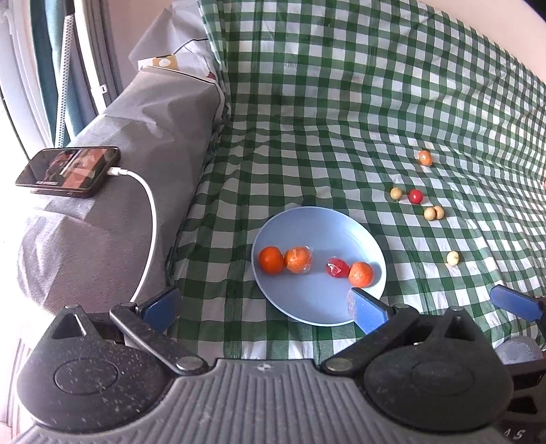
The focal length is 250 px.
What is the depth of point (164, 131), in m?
0.326
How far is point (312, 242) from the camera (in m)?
0.387
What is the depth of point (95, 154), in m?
0.238
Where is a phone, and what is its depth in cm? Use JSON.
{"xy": [68, 172], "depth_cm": 21.6}
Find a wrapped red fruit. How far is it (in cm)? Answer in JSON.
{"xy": [337, 268], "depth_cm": 33.3}
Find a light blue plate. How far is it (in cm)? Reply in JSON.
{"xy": [307, 225], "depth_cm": 40.0}
